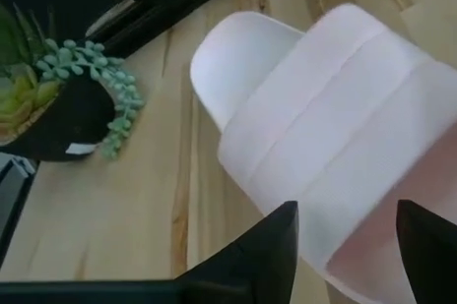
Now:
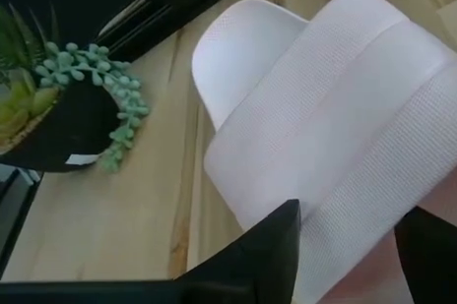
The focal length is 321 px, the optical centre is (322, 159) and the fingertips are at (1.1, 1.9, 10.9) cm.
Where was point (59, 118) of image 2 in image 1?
[61, 109]
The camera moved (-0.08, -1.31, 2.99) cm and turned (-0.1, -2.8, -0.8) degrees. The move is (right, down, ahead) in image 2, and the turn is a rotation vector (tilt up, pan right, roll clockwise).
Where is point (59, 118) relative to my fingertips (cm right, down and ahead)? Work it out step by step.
Match in image 1: (61, 109)
Lens distortion: small
Without the rotation = (61, 109) rotated by (0.1, 2.8, 0.8) degrees = (87, 107)
Parallax in x = 87 - 59 = 28 px
Pixels from centre = 87 - 322 = -235 px
Depth = (focal length * move right - pixels from centre * move ahead) / parallax = (321 * (-0.08) - (-235) * 2.99) / 28 = (-25.68 - (-702.65)) / 28 = 676.97 / 28 = 24.2 cm
Right of the camera ~ -20.1 cm
Down from the camera ~ -3.1 cm
Offset = (right, down, depth) - fingertips = (-20.1, -3.1, 24.2) - (1.1, 1.9, 10.9) = (-21.2, -5.0, 13.3) cm
Between the fingers? no
